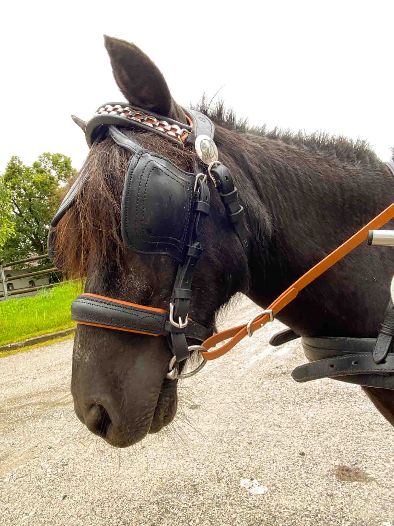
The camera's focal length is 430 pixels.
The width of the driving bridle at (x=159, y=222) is 286 millimeters.
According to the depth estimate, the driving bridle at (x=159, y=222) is 619 millimeters from the camera.
